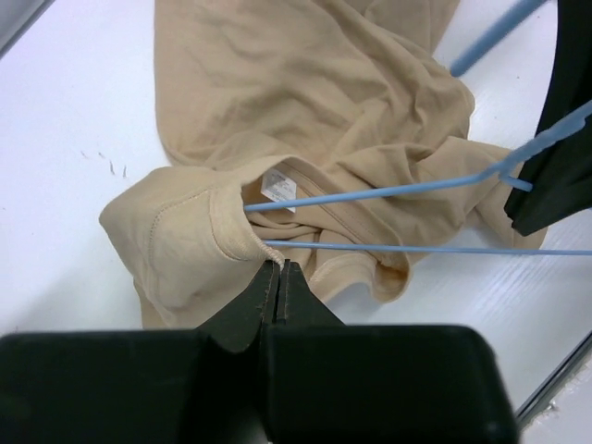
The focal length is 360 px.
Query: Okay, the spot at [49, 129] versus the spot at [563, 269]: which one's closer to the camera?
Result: That would be the spot at [563, 269].
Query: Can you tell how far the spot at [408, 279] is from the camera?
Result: Around 0.28 m.
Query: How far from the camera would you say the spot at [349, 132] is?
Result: I'd estimate 0.37 m.
